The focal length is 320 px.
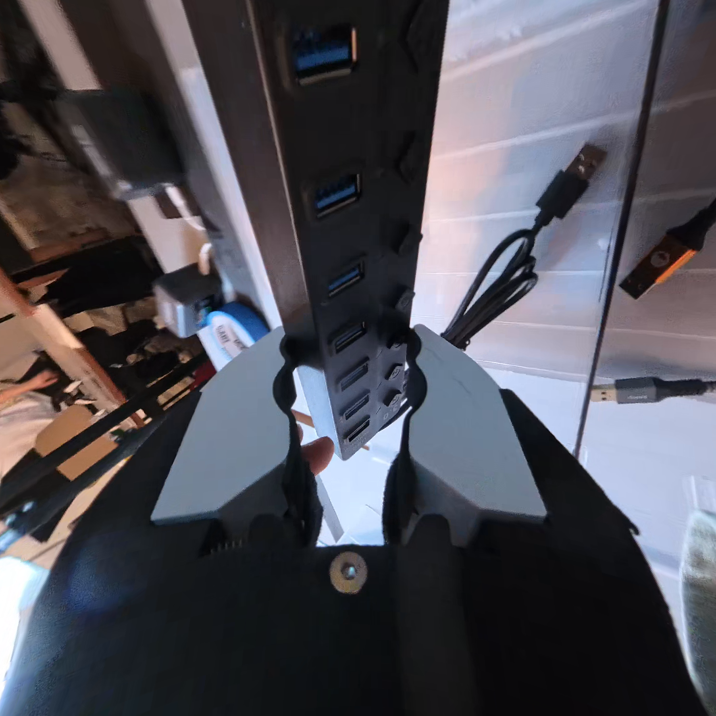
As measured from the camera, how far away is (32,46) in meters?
1.376

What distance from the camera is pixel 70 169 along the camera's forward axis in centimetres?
187.5

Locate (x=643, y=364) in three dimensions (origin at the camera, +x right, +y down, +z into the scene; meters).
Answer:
(0.163, 0.004, 0.187)

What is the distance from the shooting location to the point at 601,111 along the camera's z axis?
0.138m

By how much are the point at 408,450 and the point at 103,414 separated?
2020 mm

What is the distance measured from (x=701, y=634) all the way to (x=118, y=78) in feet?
2.136

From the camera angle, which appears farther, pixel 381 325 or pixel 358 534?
pixel 358 534

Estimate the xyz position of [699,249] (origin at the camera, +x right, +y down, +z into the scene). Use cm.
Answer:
(14.4, -4.6, 13.7)

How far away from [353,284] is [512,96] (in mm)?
139

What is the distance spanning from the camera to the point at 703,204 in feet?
0.455

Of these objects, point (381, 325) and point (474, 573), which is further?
point (381, 325)

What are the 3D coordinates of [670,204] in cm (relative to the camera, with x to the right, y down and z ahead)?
(13.8, -6.8, 14.3)

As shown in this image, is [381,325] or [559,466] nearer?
[559,466]

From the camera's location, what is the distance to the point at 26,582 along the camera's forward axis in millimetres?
381

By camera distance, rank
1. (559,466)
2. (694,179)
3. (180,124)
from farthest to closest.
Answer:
1. (180,124)
2. (694,179)
3. (559,466)

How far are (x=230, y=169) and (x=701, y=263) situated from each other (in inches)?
12.48

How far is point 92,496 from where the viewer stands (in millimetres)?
1836

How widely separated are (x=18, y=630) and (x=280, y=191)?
553 millimetres

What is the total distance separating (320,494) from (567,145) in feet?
1.863

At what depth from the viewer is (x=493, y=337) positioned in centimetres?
22.8

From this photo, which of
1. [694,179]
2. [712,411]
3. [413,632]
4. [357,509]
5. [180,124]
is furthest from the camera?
[357,509]

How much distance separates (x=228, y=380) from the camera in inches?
3.72

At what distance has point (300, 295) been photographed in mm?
87
